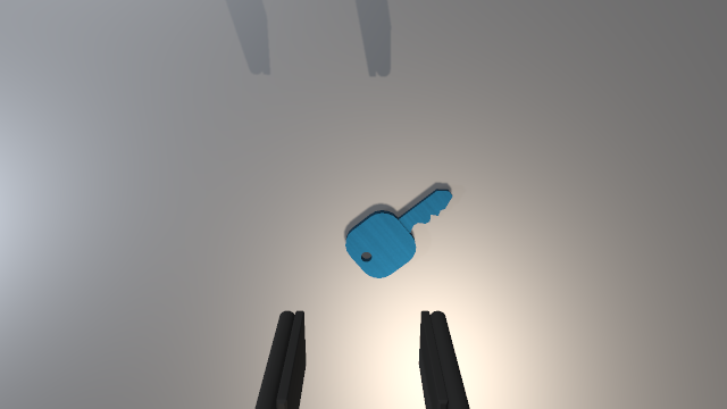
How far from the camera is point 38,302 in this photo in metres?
0.209

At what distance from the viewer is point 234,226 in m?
0.198

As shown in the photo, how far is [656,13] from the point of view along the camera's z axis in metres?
0.172

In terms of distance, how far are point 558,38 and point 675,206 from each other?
7.5 cm

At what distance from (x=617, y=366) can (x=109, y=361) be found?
7.95 inches

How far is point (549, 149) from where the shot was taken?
7.36 inches

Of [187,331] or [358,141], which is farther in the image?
[187,331]

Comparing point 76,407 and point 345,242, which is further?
point 76,407

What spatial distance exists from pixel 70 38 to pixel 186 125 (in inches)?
1.78

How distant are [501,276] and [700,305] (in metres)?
0.077

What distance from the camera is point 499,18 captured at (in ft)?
0.570

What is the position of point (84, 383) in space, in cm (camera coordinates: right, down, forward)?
(-11.3, 7.3, 22.1)

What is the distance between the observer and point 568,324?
20.9 centimetres

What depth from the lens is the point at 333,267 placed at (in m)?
0.203

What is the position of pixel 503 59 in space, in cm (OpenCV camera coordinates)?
(4.6, -4.7, 17.8)

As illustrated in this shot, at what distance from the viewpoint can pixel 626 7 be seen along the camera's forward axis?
17.2 cm

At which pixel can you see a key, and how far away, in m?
(391, 235), 0.195 m
